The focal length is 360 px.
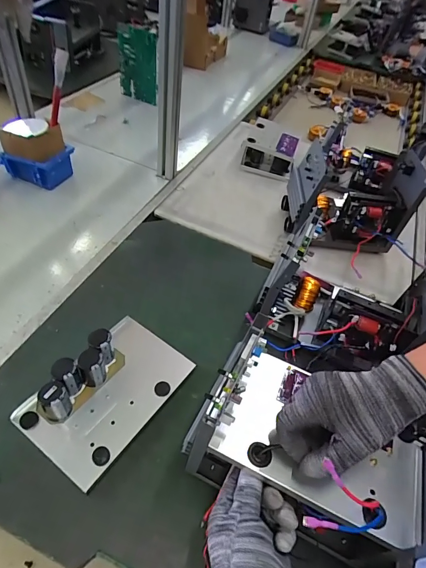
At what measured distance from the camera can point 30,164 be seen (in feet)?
2.676

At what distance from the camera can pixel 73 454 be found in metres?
0.470

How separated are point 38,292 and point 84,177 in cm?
35.4

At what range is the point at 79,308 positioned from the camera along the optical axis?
0.641 m

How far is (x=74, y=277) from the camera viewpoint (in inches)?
26.78

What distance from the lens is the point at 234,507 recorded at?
357 millimetres

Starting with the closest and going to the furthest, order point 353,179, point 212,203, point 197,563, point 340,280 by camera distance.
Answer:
point 197,563
point 340,280
point 212,203
point 353,179

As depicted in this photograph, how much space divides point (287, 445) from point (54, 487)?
29.9 cm

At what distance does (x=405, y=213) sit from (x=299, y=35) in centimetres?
176.3

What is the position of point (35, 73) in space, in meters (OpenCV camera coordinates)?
(-0.610, -0.722, 1.237)

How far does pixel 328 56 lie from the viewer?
192.7cm

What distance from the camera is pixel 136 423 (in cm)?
50.9

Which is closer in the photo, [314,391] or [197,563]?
[314,391]

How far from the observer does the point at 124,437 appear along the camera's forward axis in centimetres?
49.3

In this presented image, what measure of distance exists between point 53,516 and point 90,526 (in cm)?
4.5

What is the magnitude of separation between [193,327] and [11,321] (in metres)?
0.309

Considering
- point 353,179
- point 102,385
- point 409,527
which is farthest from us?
point 353,179

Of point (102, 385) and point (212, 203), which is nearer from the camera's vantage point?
point (102, 385)

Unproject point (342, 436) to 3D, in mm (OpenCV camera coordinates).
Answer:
(120, 142, 336)

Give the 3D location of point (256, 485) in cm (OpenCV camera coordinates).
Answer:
(4.5, 20.7, 37.2)

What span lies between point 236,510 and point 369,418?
0.157 metres

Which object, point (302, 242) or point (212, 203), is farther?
point (212, 203)

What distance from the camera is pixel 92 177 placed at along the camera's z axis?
2.884 ft
